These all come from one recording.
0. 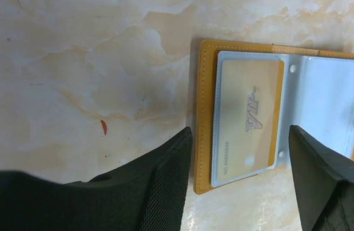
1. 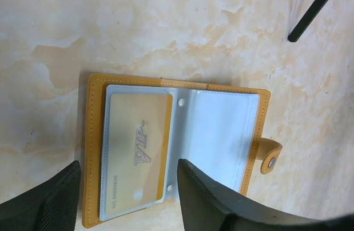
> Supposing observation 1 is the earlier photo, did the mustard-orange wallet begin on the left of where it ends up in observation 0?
yes
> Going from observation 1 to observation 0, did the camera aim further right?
no
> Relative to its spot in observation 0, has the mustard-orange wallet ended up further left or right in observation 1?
left
